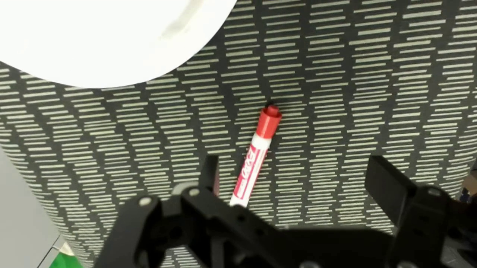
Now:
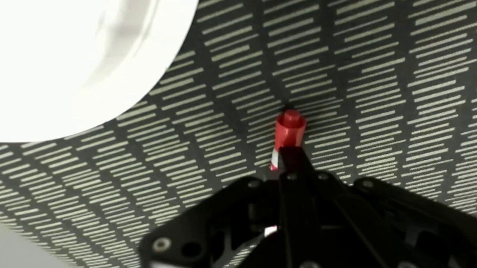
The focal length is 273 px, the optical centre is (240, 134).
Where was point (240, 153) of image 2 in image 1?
[227, 131]
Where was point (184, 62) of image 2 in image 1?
[207, 52]
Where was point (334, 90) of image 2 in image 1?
[301, 96]
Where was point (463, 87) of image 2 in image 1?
[383, 111]
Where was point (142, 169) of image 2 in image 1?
[150, 129]
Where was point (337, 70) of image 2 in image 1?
[305, 82]
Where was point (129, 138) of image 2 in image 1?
[150, 100]
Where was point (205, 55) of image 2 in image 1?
[222, 51]
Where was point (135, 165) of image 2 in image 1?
[146, 124]
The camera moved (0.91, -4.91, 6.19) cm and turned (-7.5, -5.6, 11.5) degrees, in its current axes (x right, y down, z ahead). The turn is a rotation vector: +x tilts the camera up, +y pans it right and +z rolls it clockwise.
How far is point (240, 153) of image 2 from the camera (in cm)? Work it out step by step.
Match in image 1: (227, 131)
Lens distortion: small
Corrected for the turn = (227, 131) rotated by (7.5, 5.6, -11.5) degrees = (250, 95)
Parallax in y = 95 - 153 = -58 px
Pixels from centre = 95 - 134 = -39 px
Depth = (focal length · move down - pixels from centre · move ahead) / parallax = (273 · (-4.91) - (-39) · 6.19) / (-58) = (-1340.43 - (-241.41)) / (-58) = -1099.02 / (-58) = 18.9 cm
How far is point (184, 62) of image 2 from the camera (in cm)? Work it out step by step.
Match in image 1: (207, 52)
Lens distortion: small
Corrected for the turn = (207, 52) rotated by (7.5, 5.6, -11.5) degrees = (213, 19)
Parallax in y = 19 - 62 = -43 px
Pixels from centre = 19 - 134 = -115 px
Depth = (focal length · move down - pixels from centre · move ahead) / parallax = (273 · (-4.91) - (-115) · 6.19) / (-43) = (-1340.43 - (-711.85)) / (-43) = -628.58 / (-43) = 14.6 cm
